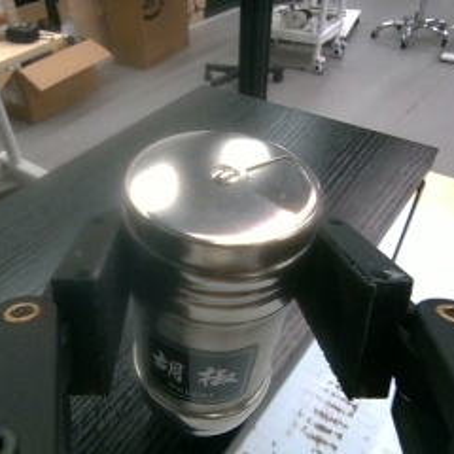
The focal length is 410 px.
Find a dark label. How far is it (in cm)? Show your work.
Position in the image: (203, 377)
Edges: (146, 365), (247, 376)
Apparent span = √((247 − 146)² + (376 − 365)²) = 102 px
Actual span ≈ 2.3 cm
Distance = focal length × actual span / apparent span = 410 × 2.3 / 102 = 9.2 cm
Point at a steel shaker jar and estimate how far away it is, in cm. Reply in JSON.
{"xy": [224, 197], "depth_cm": 7.4}
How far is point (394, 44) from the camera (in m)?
2.707
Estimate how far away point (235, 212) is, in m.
0.072
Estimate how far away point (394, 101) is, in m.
2.133
